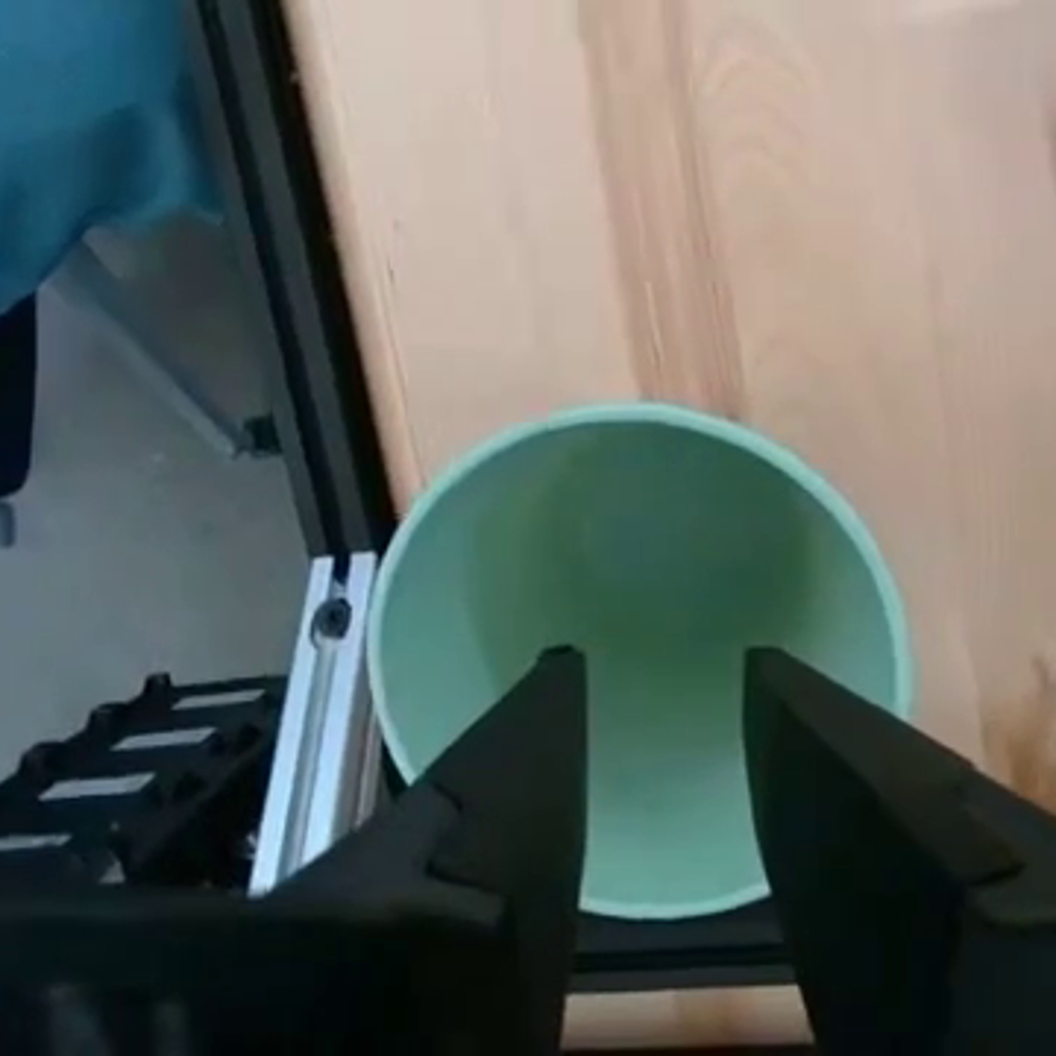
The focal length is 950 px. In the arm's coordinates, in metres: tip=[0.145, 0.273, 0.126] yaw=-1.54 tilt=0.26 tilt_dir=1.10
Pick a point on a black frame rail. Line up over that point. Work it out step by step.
Black frame rail: at (291, 441)
Spot straight below the gripper: (761, 478)
Gap right in the picture ≈ -0.127 m
Gap up in the picture ≈ 0.007 m
Picture right, in the arm's axes = (cos(yaw), sin(yaw)) = (cos(-1.54), sin(-1.54)) = (0.031, -1.000)
Picture up, in the arm's axes = (-sin(yaw), cos(yaw)) = (1.000, 0.031)
Move = gap right · picture right + gap up · picture up = -0.127 · (0.031, -1.000) + 0.007 · (1.000, 0.031) = (0.003, 0.127) m
New position = tip + move = (0.145, 0.273) + (0.003, 0.127) = (0.148, 0.400) m
Length of the move = √(0.003² + 0.127²) = 0.127 m
Lined up to begin with (within 0.02 m)? 0.127 ≥ 0.02, so no
